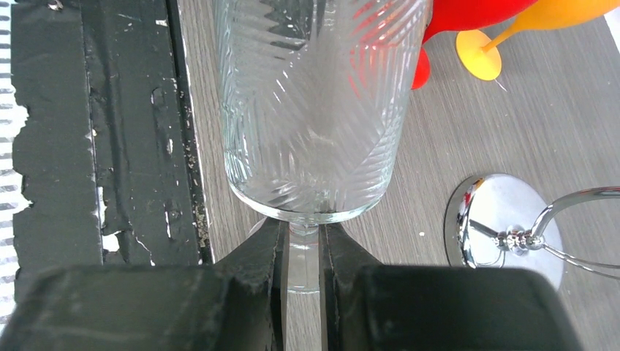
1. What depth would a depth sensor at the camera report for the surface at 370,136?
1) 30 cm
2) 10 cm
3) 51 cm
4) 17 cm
2)
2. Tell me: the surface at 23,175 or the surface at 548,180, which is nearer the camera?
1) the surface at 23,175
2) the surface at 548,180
1)
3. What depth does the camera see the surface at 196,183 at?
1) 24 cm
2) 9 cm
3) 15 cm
1)
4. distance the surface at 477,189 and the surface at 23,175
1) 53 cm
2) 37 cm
2)
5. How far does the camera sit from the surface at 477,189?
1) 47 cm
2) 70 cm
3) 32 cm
3)
